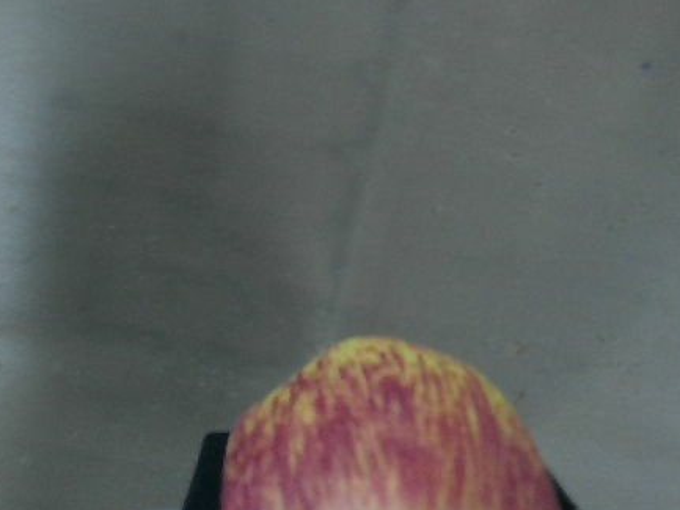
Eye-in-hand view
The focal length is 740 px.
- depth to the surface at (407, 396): 4.8 in
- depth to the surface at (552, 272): 8.7 in
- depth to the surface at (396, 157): 8.3 in
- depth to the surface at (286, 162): 8.3 in
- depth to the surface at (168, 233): 8.5 in
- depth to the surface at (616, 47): 8.1 in
